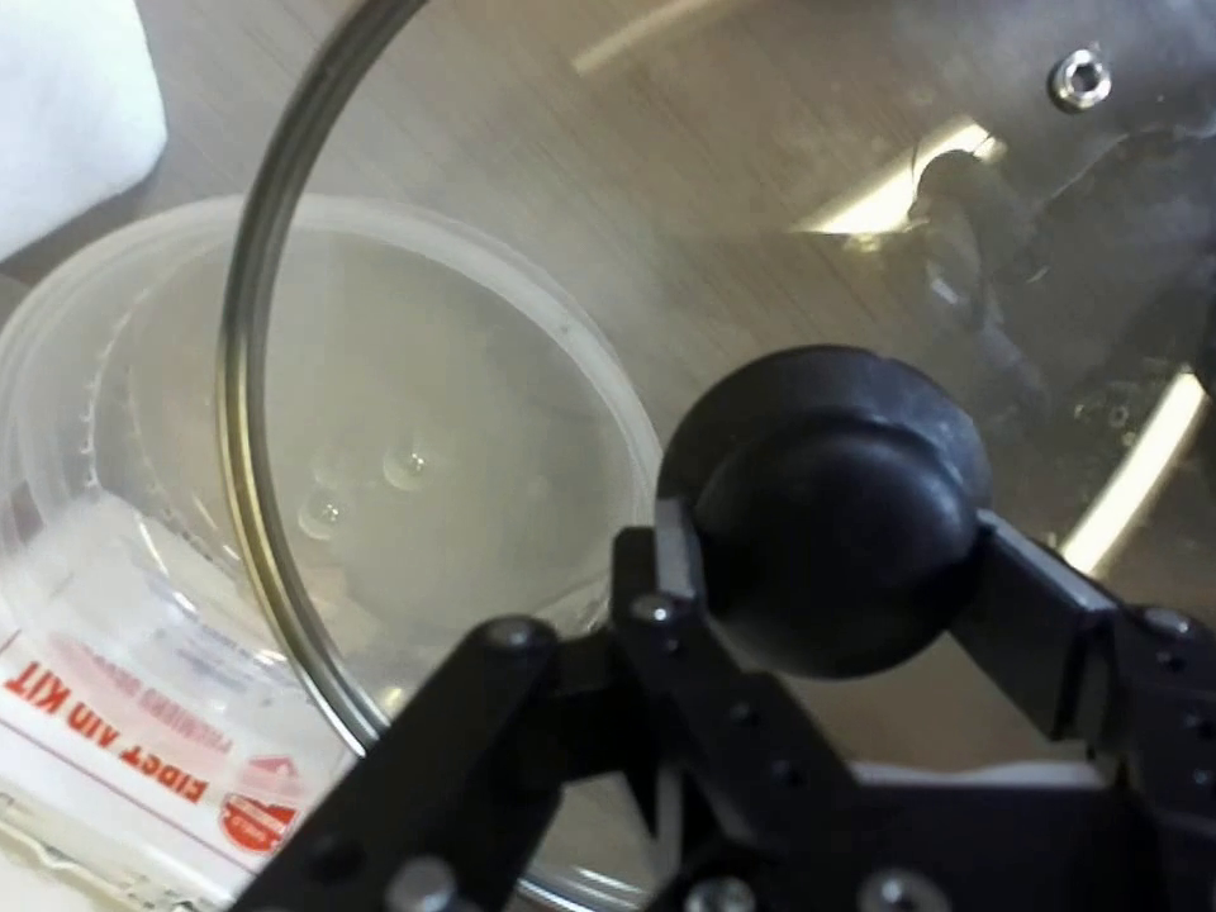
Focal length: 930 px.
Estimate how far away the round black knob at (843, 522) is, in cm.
16.2
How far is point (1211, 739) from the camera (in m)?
0.094
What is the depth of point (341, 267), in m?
0.350
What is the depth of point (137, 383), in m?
0.392
